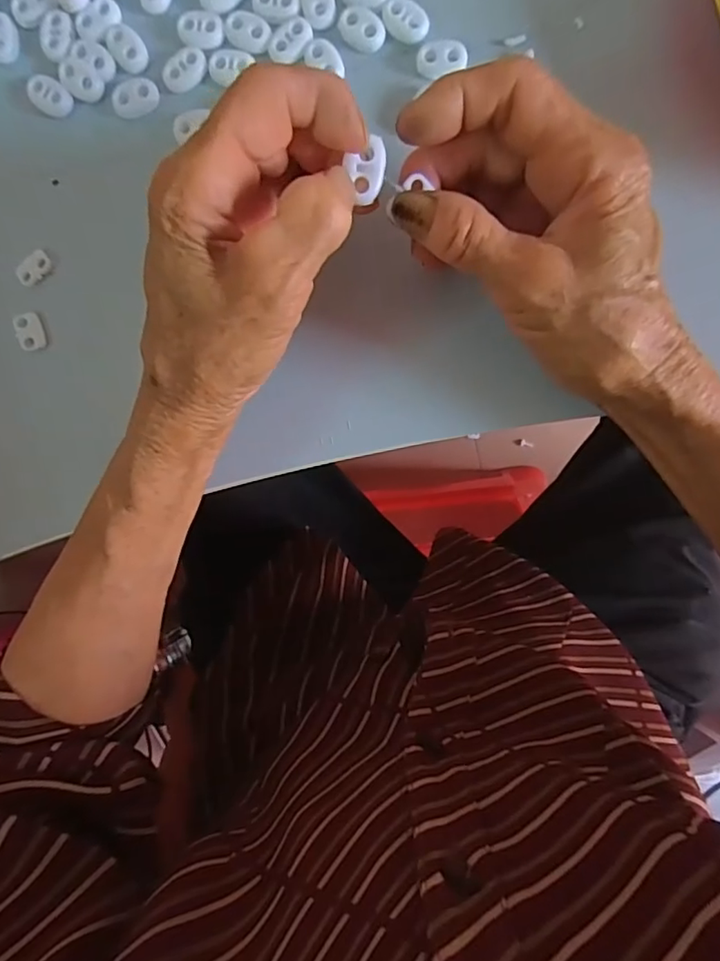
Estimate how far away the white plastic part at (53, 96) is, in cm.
26.4
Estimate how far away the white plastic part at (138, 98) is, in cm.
26.2
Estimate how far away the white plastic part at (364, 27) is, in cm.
25.0
